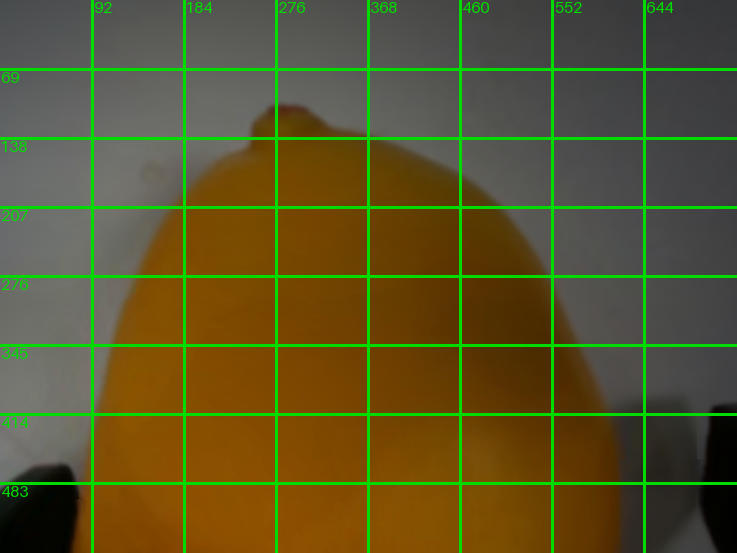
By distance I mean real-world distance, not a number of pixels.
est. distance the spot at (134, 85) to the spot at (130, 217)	23 mm
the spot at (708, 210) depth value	130 mm
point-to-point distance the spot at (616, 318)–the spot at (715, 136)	35 mm
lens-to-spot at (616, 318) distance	133 mm
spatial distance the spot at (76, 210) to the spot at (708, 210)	110 mm
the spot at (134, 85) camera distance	133 mm
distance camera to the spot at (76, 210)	136 mm
